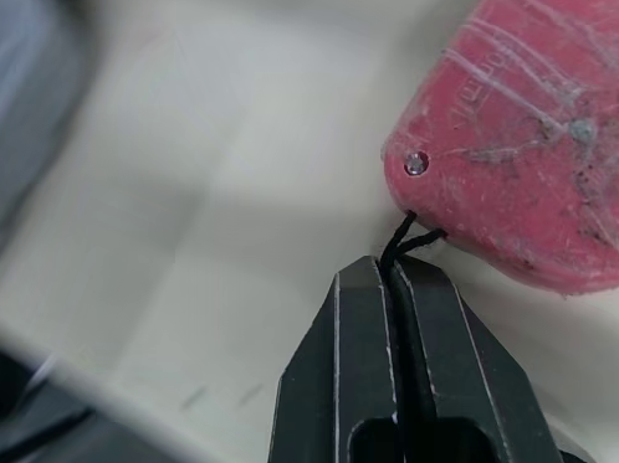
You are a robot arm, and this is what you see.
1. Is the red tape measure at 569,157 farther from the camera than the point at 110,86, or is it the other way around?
the point at 110,86
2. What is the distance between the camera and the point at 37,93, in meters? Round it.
around 0.12 m
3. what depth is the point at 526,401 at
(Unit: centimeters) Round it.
around 6 cm
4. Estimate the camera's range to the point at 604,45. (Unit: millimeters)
around 83 mm
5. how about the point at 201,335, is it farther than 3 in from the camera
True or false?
true
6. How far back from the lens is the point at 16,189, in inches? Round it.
around 5 in
